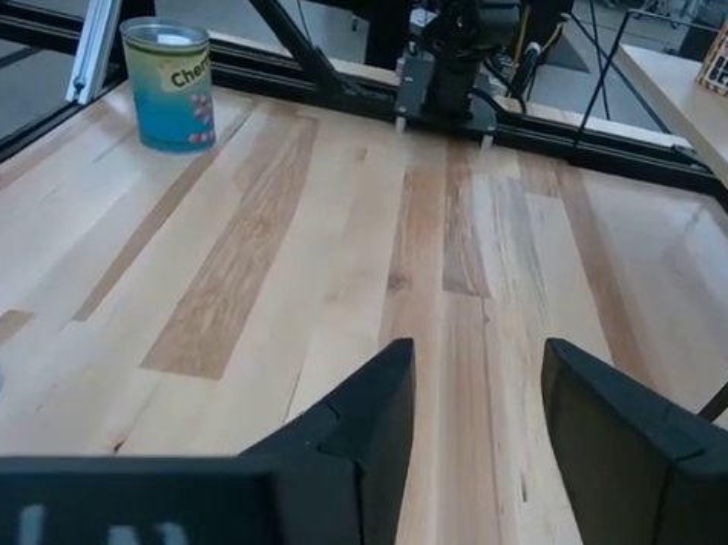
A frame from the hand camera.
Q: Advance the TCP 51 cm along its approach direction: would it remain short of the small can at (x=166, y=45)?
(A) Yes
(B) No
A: B
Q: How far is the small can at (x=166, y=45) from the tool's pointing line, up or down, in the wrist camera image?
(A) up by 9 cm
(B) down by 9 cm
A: A
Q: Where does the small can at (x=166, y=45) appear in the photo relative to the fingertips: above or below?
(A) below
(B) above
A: B
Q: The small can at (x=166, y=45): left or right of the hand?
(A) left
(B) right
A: A
